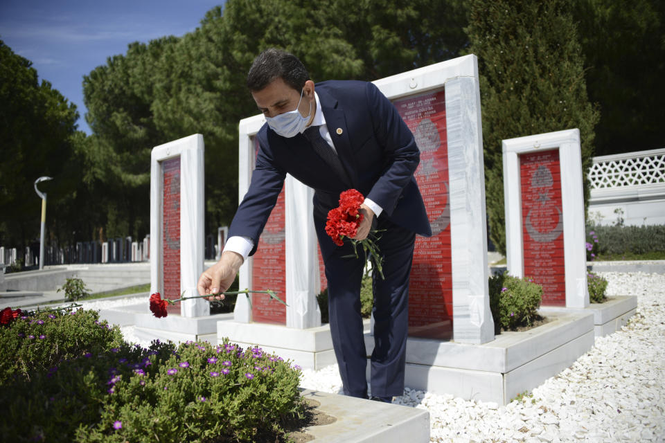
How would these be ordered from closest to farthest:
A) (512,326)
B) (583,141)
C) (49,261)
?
(512,326) < (583,141) < (49,261)

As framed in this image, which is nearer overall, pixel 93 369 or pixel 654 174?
pixel 93 369

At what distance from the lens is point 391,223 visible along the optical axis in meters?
2.94

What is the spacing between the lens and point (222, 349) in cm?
239

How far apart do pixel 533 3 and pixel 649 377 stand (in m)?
9.42

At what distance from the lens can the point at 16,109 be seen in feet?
69.2

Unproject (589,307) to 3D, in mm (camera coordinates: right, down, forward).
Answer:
(3049, 1025, 5824)

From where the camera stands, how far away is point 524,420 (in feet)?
10.1

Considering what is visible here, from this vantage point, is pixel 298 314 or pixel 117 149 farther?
pixel 117 149

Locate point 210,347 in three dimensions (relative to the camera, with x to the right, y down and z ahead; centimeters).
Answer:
(-59, 61, 238)

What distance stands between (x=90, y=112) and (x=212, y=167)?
10.6m

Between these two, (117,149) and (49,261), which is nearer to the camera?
(117,149)

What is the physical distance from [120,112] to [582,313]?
77.8 feet

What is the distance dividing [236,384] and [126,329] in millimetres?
6331

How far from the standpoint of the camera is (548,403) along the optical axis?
3367 millimetres

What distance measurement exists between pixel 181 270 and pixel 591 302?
17.6ft

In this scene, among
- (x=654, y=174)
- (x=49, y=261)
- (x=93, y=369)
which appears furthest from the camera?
(x=49, y=261)

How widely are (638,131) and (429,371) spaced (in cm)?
1637

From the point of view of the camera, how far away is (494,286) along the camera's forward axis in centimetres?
461

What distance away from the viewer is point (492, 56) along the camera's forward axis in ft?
37.2

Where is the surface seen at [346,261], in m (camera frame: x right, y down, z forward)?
(0.09, 0.24, 2.96)

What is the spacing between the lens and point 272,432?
209 cm

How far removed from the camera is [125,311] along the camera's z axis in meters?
8.09
